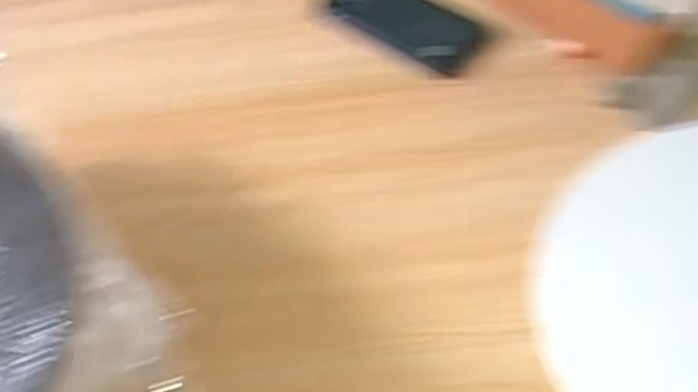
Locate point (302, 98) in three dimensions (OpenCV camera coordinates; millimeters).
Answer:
(-36, -76, 539)

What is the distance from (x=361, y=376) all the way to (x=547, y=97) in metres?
0.276

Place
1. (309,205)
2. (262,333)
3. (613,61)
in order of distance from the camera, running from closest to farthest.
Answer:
(262,333) → (309,205) → (613,61)

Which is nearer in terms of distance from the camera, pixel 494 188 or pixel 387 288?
pixel 387 288

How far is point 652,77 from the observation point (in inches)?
20.54

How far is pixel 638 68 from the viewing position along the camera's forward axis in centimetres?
53.2

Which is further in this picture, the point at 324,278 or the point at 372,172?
the point at 372,172

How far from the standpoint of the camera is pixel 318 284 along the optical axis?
444 mm

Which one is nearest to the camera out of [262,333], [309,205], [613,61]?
[262,333]

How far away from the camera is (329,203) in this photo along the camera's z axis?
484 millimetres

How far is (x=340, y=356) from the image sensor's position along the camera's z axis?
41.4cm

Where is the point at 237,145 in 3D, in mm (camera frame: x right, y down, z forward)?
(-81, -36, 500)

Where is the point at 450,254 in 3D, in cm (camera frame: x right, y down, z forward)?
(6.8, 3.9, 46.0)

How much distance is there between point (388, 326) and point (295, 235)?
0.294ft

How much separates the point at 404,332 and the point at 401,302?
22 millimetres

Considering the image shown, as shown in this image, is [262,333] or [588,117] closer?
[262,333]

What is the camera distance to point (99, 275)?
349 millimetres

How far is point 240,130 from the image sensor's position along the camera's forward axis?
1.672ft

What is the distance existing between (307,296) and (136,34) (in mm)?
293

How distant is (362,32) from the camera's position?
594mm

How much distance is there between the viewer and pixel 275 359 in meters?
0.407

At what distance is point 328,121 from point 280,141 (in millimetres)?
43

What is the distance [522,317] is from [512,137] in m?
0.154
